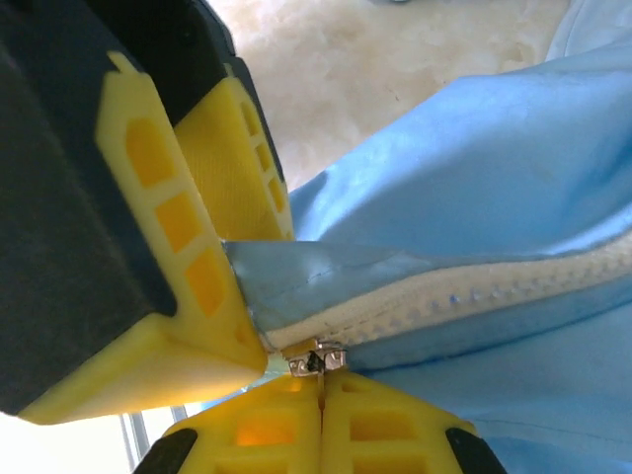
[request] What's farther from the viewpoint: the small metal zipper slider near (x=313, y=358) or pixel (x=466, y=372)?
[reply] Pixel (x=466, y=372)
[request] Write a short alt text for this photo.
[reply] Gripper fingers at work on the zipper of a piece of fabric.
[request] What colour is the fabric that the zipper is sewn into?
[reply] Light blue
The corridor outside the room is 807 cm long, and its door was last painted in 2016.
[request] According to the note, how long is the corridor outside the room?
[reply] 807 cm
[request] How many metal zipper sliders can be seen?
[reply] One
